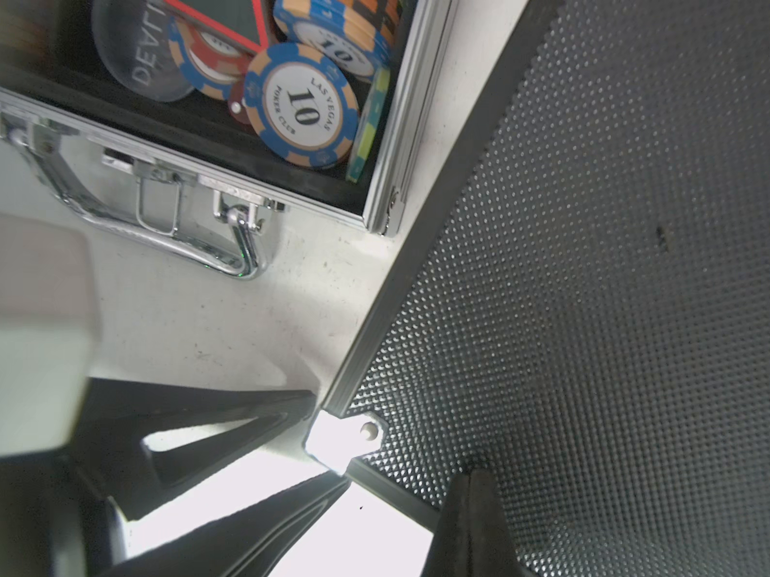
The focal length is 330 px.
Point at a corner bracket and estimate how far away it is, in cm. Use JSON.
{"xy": [341, 441], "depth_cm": 10.0}
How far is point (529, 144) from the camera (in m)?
0.09
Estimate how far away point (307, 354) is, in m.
0.15
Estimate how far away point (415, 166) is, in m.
0.14
